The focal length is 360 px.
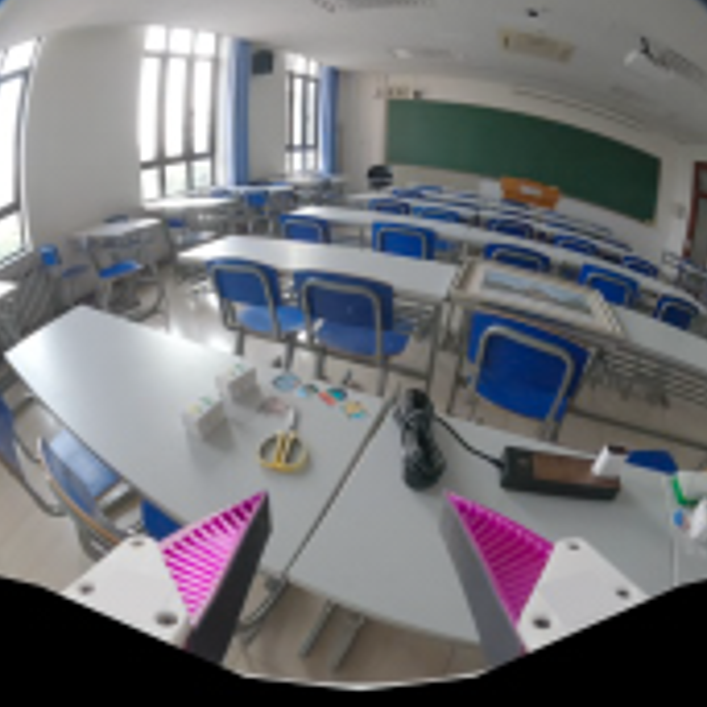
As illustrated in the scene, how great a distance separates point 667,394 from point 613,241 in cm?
182.4

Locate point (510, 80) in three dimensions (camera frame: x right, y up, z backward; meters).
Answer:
(2.704, 4.809, -4.457)

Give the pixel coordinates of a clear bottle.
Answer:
(684, 498)

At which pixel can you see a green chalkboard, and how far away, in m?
[518, 150], 5.232 m

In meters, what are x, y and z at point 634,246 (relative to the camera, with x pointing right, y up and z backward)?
(5.359, 2.110, -5.096)

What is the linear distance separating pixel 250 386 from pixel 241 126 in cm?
463.8

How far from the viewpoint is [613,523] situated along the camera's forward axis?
1.376 ft

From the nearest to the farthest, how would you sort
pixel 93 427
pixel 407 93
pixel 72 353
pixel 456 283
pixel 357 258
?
pixel 93 427, pixel 72 353, pixel 456 283, pixel 357 258, pixel 407 93

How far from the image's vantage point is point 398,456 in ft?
1.864

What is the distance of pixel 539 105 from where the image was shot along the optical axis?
15.315 ft

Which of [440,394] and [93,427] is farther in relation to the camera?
[440,394]

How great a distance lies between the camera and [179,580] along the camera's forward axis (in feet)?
0.240

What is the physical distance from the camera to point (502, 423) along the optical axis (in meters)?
1.758

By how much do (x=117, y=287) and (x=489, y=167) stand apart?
239.75 inches

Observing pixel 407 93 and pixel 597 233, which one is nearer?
pixel 597 233

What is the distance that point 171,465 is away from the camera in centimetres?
52.2

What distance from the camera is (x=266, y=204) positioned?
380.5 centimetres

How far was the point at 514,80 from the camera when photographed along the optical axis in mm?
4378

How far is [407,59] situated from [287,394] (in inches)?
248.18

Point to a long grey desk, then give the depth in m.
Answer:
(332, 502), 0.498 m
